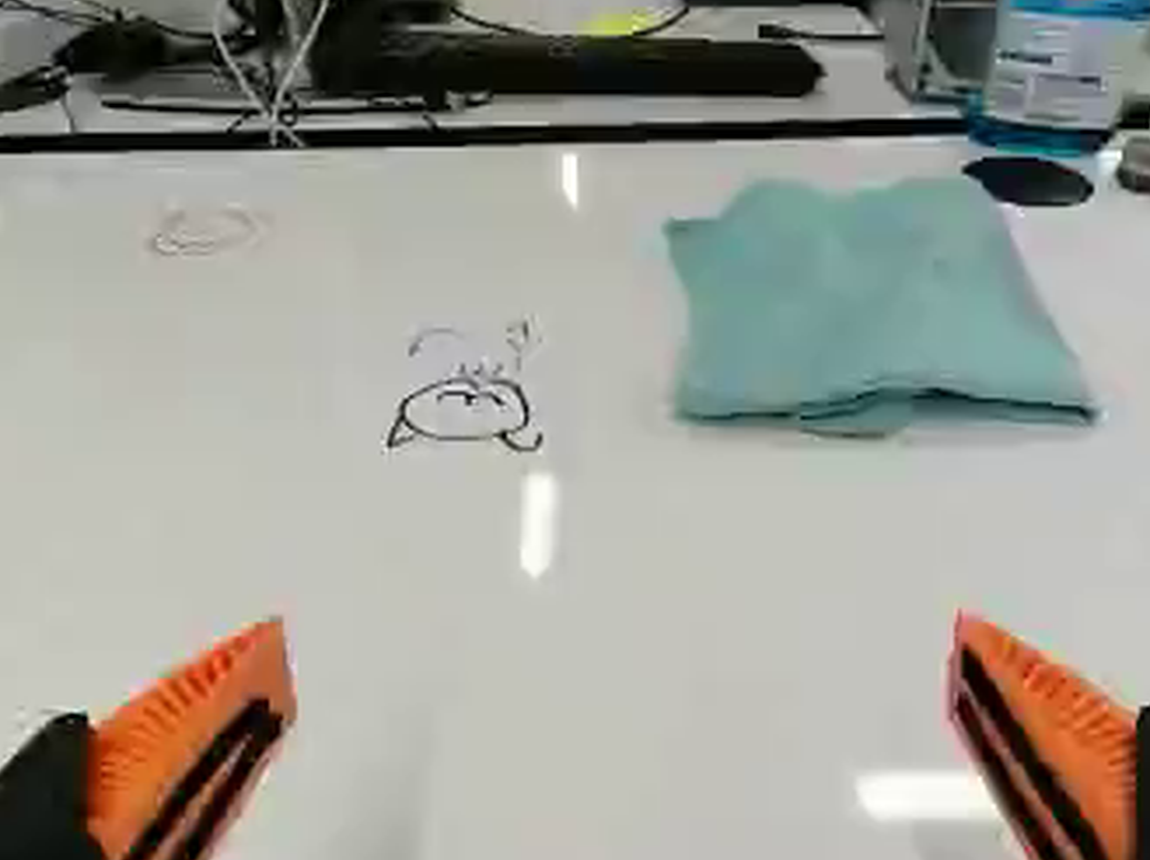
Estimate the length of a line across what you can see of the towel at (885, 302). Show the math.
Actual span ≈ 18.6 cm
Edges: (688, 306), (1041, 299)
Apparent span = √((1041 − 688)² + (306 − 299)²) = 353 px
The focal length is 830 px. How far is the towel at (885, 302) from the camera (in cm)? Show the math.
Distance from the camera = focal length × actual span ÷ apparent span = 830 × 18.6 ÷ 353 = 43.7 cm
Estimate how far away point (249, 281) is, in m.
0.494
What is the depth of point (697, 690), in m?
0.274
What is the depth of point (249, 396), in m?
0.402
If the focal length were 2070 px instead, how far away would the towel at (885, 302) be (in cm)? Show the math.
Distance from the camera = focal length × actual span ÷ apparent span = 2070 × 18.6 ÷ 353 = 109.1 cm
